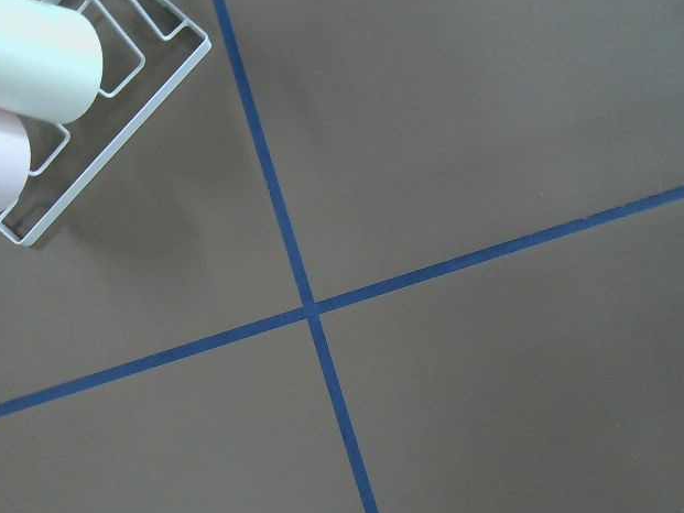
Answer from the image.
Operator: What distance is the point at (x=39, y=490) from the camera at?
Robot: 39.4 cm
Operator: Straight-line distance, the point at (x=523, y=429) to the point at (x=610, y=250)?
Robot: 16.0 cm
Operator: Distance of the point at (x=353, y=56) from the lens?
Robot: 43.3 cm
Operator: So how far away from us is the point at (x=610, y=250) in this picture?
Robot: 41.5 cm
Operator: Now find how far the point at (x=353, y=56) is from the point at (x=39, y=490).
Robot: 43.0 cm
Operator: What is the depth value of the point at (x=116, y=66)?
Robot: 42.9 cm
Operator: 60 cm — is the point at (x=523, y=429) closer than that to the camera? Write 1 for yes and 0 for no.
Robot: 1
